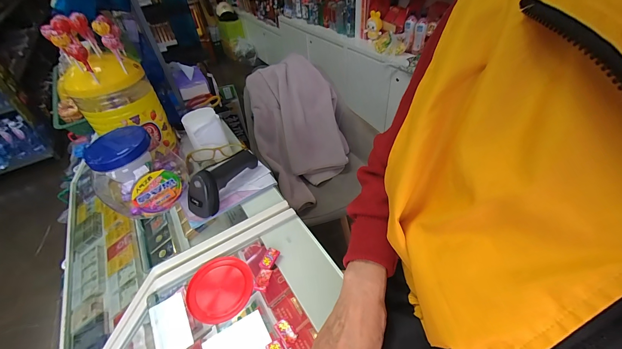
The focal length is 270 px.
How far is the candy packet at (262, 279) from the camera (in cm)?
43.4
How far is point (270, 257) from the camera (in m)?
0.461
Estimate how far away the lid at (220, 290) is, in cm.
44.3
